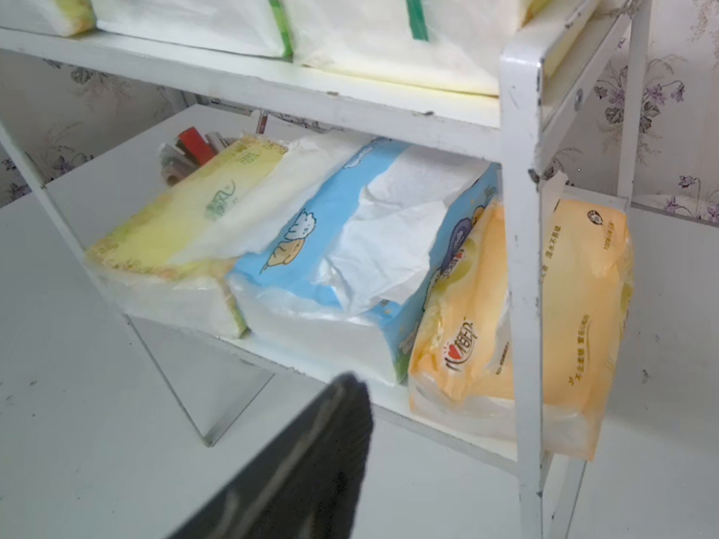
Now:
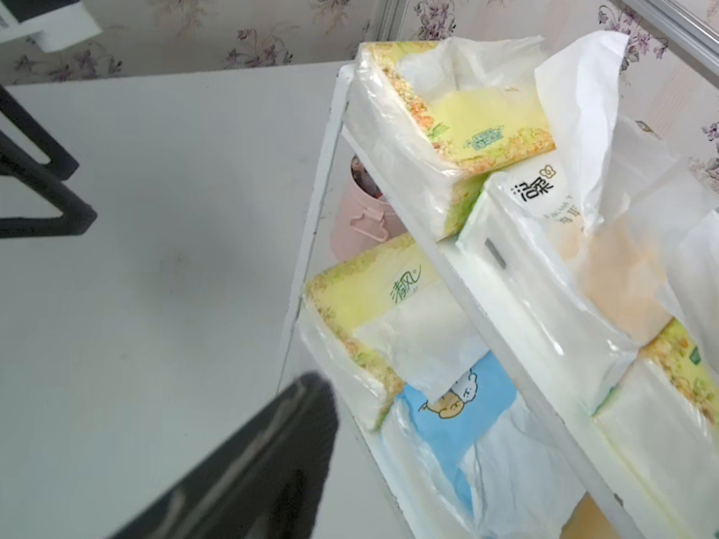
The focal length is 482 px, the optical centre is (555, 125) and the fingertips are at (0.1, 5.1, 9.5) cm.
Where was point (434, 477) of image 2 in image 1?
[291, 305]
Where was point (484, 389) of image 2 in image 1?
[323, 218]
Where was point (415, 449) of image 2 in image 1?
[266, 300]
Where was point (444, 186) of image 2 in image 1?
out of view
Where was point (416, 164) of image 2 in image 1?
out of view
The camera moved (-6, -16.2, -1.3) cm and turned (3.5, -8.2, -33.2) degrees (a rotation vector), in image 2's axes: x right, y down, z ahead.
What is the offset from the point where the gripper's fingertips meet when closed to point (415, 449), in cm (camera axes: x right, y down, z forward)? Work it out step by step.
In image 1: (266, 300)
Lens distortion: small
Corrected for the turn = (266, 300) rotated by (-3.5, 8.2, 33.2) degrees = (295, 159)
Disparity in y = 159 - 449 = -290 px
Pixels from centre = 159 - 125 = 34 px
Depth = (focal length · move down - pixels from centre · move ahead) / disparity = (482 · (-16.2) - 34 · (-1.3)) / (-290) = (-7808.4 - (-44.2)) / (-290) = -7764.2 / (-290) = 26.8 cm
Right of the camera ≈ -7.8 cm
Down from the camera ≈ 16.8 cm
From the fingertips = (right, down, depth) - fingertips = (-7.8, 16.8, 26.8) - (0.1, 5.1, 9.5) = (-7.9, 11.7, 17.3) cm
Between the fingers? no
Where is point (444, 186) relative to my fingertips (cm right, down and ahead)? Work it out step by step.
In image 1: out of view, so can't triangulate
Estimated depth ≈ 21.1 cm
Right of the camera ≈ -4.9 cm
Down from the camera ≈ 2.5 cm
From the fingertips = (right, down, depth) - fingertips = (-4.9, 2.5, 21.1) - (0.1, 5.1, 9.5) = (-5.0, -2.6, 11.6) cm
Between the fingers? no
